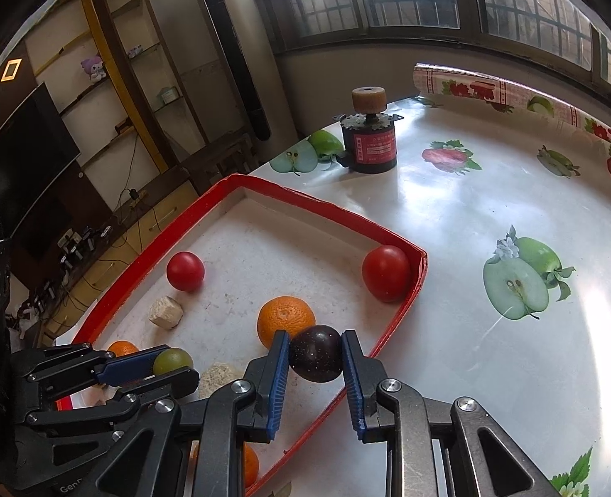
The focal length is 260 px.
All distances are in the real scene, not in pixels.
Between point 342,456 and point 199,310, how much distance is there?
147 millimetres

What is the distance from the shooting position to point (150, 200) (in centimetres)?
145.7

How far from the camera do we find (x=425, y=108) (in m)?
0.37

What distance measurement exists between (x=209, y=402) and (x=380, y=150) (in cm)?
25.9

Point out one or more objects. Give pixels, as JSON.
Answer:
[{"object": "dark television", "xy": [19, 160]}]

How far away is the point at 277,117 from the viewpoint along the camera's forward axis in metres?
1.72

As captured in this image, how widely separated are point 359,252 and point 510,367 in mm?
136

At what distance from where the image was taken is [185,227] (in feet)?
0.76

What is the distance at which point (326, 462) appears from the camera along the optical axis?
0.10m

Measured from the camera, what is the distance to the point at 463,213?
0.20 meters

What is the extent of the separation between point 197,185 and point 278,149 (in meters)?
0.70

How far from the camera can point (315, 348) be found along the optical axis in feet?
0.35

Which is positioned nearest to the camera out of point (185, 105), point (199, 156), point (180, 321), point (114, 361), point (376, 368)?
point (376, 368)

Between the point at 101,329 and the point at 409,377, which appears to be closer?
the point at 409,377

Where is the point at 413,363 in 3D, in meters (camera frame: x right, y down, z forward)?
(0.064, 0.067, 0.130)

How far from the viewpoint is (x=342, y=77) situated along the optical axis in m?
1.36

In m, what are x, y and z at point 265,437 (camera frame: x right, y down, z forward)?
(-0.013, 0.057, 0.062)

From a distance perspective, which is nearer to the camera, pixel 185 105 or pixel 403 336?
pixel 403 336
